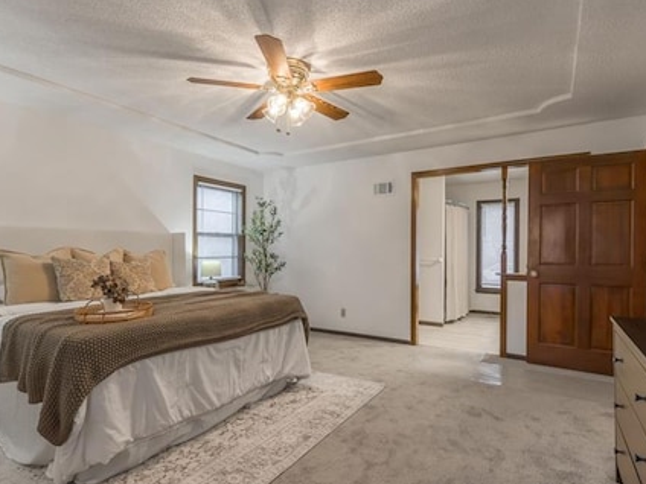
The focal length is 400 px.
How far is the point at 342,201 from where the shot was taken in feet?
18.6

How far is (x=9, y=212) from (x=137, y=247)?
1.21 metres

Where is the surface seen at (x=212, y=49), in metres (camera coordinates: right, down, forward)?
(-0.71, -1.23, 2.51)

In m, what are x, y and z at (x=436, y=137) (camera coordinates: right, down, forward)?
(1.29, -1.19, 4.57)

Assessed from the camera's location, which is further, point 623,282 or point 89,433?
point 623,282

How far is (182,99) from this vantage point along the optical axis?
3416 mm

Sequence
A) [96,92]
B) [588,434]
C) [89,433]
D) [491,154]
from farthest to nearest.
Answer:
[491,154] → [96,92] → [588,434] → [89,433]

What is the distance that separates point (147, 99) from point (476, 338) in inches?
193

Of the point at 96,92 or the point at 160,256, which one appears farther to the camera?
the point at 160,256

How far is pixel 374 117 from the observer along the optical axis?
12.9ft

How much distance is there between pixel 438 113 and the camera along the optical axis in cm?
383

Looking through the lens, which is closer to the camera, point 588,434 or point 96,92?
point 588,434

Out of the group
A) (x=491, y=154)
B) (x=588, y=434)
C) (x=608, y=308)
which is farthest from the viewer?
(x=491, y=154)

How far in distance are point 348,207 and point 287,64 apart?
3.40 m

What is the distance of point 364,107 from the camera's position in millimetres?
3646

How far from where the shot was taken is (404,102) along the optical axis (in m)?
3.54

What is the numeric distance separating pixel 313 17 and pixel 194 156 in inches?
133

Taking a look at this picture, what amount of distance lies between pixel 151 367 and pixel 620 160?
4.33 meters

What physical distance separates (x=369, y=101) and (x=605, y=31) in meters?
1.67

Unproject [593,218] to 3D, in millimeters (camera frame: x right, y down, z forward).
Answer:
(2602, -227, 3906)

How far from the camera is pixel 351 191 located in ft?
18.3

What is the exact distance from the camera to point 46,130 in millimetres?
3654

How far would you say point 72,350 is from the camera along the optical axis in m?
1.94
